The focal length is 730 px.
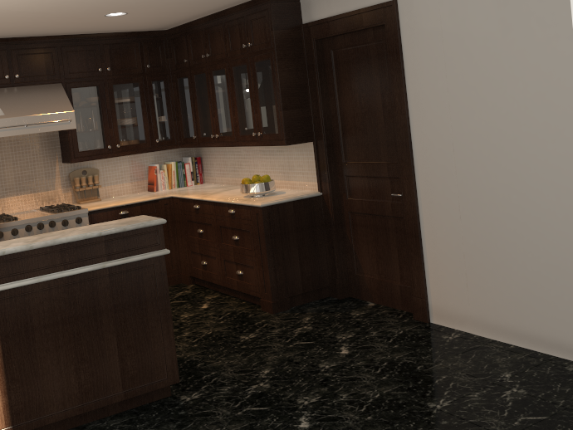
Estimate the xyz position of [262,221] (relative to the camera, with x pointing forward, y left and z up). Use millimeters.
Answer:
(5980, 200, -47)

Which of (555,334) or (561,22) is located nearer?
(561,22)

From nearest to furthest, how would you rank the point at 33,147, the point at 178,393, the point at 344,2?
the point at 178,393
the point at 344,2
the point at 33,147

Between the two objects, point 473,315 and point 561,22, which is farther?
point 473,315

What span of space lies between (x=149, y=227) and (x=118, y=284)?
37 centimetres

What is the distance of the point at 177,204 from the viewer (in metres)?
7.29

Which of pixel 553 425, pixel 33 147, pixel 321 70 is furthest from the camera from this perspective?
pixel 33 147

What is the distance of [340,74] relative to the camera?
5929 mm

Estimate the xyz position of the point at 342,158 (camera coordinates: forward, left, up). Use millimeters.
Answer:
(6090, -462, 466)

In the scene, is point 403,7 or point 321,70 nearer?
point 403,7

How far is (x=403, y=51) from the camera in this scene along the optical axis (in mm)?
5175

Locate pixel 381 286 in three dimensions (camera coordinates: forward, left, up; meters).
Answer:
(5.98, -0.75, -0.56)

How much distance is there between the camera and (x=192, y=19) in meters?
6.88

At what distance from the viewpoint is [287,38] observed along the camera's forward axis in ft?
19.7

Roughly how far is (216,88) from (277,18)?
1.19 meters

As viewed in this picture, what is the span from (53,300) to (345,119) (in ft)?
9.55

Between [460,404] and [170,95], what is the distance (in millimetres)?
4676

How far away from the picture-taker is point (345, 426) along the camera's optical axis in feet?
13.0

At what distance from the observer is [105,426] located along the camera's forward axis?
13.8 ft

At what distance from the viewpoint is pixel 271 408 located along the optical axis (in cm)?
425

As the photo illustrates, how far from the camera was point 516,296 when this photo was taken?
4.78 metres

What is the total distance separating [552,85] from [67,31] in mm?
4450

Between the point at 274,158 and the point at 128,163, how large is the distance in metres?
1.81
